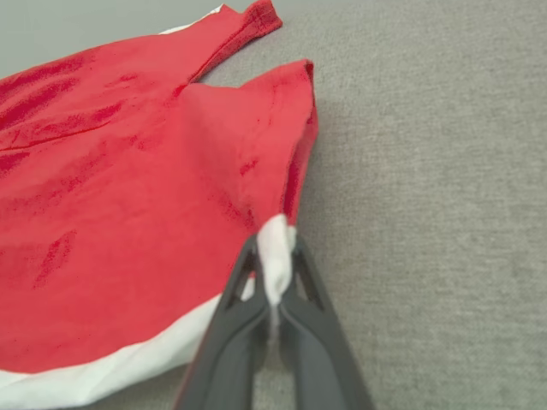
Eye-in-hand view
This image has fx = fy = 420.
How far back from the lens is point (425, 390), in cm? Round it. 11 cm
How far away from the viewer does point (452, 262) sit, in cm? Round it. 13 cm
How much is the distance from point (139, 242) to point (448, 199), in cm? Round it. 12 cm
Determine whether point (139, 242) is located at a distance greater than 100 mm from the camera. yep
